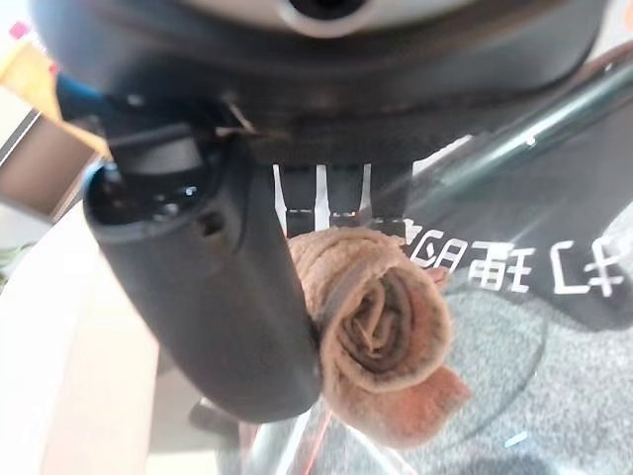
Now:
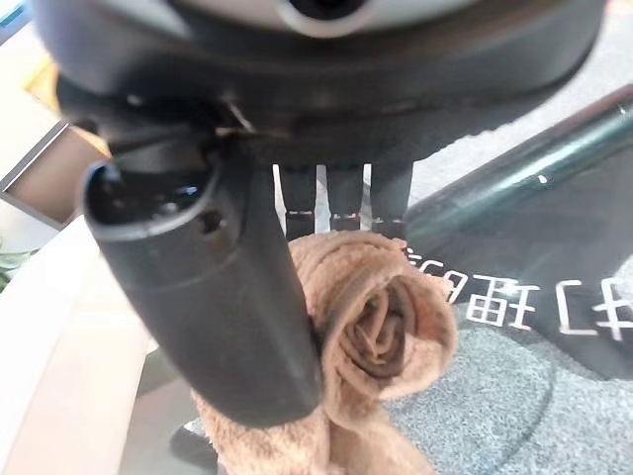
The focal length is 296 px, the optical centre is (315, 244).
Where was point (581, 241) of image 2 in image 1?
[574, 204]
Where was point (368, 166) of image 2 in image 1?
on the gripper
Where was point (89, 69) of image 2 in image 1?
on the gripper
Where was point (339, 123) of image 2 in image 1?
on the gripper
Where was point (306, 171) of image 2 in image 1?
on the gripper
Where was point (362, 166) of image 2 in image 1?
on the gripper
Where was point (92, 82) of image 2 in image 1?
on the gripper
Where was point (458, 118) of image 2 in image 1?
on the gripper
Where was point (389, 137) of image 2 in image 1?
on the gripper
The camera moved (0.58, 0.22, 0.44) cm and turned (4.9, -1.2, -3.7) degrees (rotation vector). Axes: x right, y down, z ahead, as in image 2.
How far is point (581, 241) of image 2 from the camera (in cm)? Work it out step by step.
Match in image 1: (574, 204)
Lens distortion: small
With the camera's turn undone = (574, 204) rotated by (-4.9, 1.2, 3.7) degrees = (585, 246)
Shift in y = 246 - 241 = 5 px, too small to triangulate
Depth ≈ 13.7 cm
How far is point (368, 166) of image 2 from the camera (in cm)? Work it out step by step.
Match in image 1: it moves with the camera, so can't triangulate
Depth ≈ 11.1 cm
